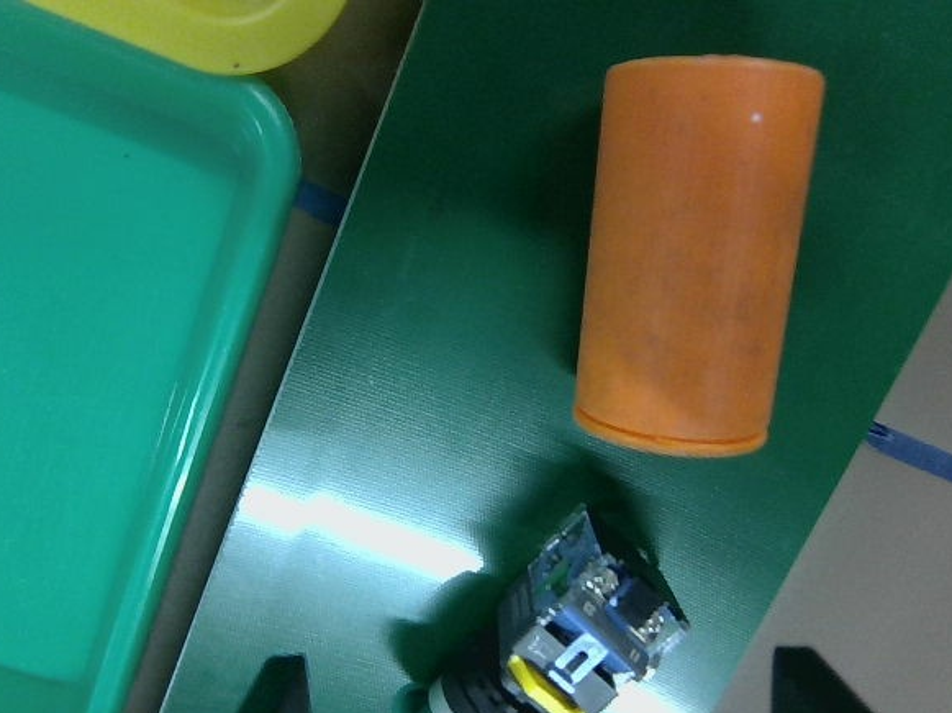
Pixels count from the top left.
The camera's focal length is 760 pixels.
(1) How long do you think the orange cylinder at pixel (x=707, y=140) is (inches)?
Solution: 3.1 inches
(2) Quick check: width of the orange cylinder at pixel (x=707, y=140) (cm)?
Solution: 4.3 centimeters
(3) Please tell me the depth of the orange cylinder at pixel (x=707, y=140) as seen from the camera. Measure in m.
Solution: 0.147 meters
